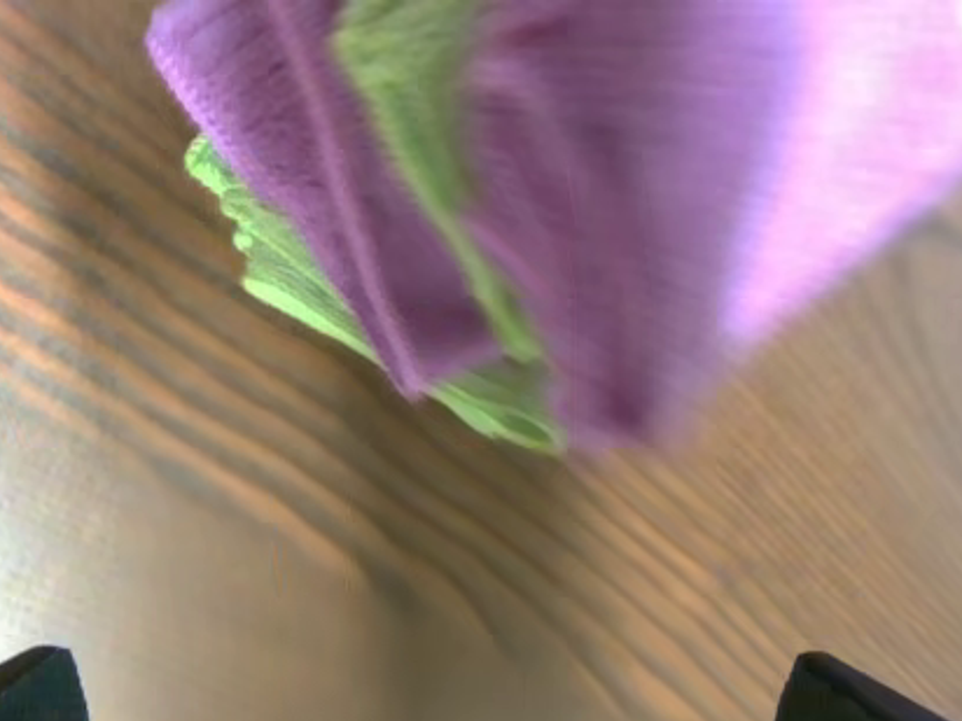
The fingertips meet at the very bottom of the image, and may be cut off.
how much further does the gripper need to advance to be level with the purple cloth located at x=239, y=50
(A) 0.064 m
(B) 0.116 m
(B)
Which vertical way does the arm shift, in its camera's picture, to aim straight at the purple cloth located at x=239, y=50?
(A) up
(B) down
(A)
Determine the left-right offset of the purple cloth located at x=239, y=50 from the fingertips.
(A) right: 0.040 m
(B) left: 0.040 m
(B)
